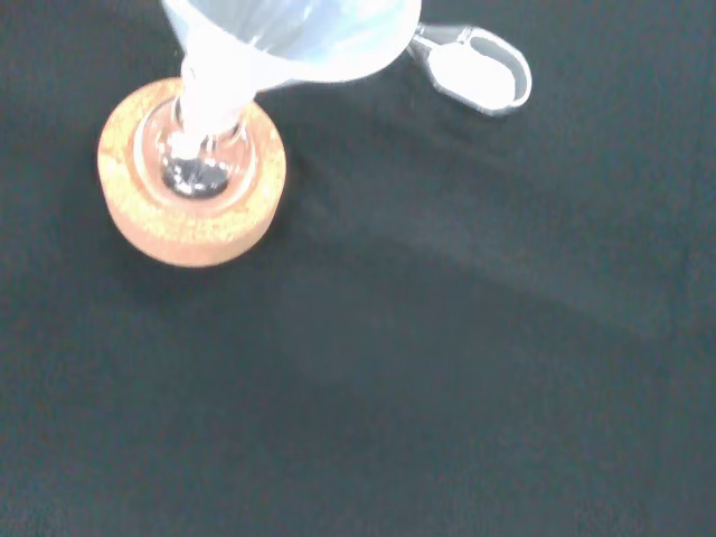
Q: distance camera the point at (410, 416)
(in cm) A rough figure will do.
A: From where the picture was taken, the point at (410, 416) is about 32 cm away.
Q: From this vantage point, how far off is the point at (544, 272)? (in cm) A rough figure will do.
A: The depth of the point at (544, 272) is 36 cm.
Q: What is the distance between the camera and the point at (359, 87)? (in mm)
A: The point at (359, 87) appears at a camera distance of 359 mm.
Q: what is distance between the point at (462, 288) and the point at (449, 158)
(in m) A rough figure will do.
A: The distance from the point at (462, 288) to the point at (449, 158) is 0.07 m.
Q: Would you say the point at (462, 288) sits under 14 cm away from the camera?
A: No.
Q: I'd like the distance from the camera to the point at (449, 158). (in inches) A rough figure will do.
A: The distance from the camera to the point at (449, 158) is 14 in.
